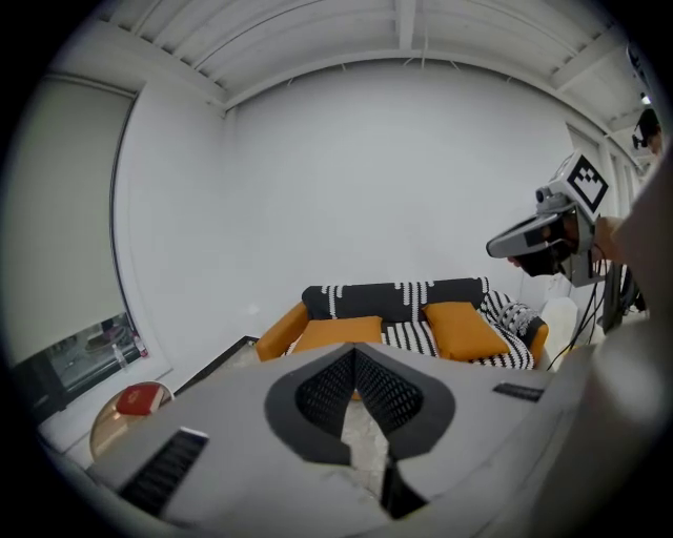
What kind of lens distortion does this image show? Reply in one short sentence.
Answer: It has strong fisheye distortion, with dark, rounded corners.
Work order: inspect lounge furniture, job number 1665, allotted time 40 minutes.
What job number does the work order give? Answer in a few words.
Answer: Job number 1665
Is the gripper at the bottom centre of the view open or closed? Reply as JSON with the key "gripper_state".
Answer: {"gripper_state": "closed"}
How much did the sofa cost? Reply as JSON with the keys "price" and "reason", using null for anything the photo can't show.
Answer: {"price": null, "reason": "The photo can't show what the sofa cost."}
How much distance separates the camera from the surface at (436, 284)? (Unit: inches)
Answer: ~43.3 inches
